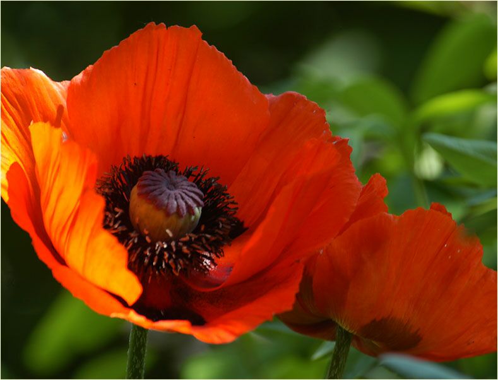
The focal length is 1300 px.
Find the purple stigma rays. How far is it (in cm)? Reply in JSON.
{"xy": [170, 192], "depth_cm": 39.8}
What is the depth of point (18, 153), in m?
0.378
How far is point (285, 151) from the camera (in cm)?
41.1
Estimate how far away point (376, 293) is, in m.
0.367
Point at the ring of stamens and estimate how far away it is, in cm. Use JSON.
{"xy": [183, 246], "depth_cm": 40.2}
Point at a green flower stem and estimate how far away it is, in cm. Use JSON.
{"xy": [339, 353], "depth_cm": 37.6}
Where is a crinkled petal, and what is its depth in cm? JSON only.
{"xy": [168, 103], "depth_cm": 41.5}
